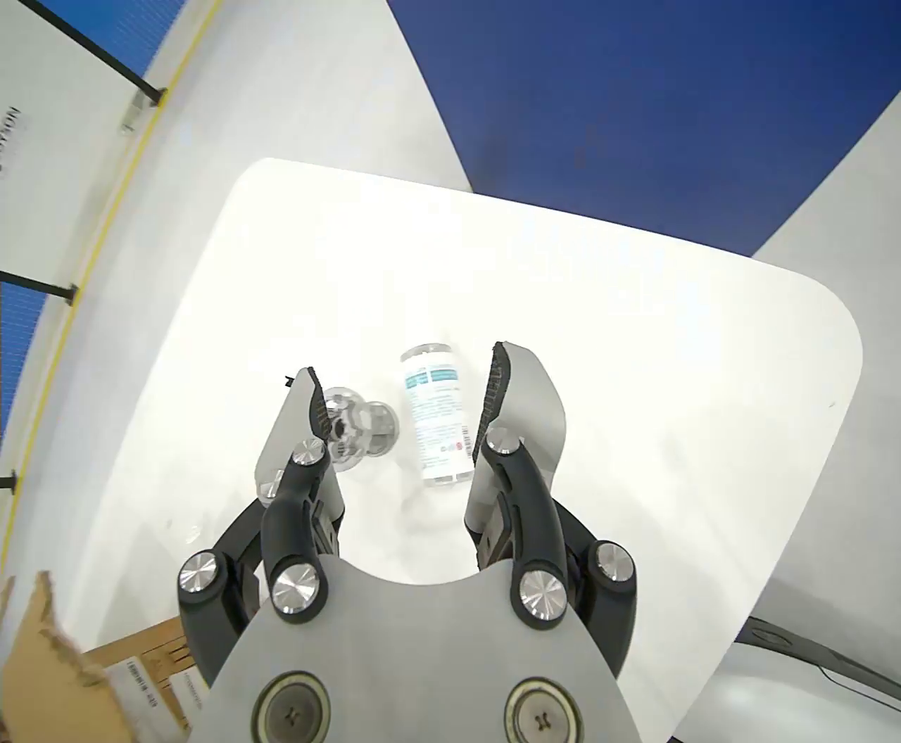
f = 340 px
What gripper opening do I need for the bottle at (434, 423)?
Approximately 0.036 m
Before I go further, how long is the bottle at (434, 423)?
Approximately 0.090 m
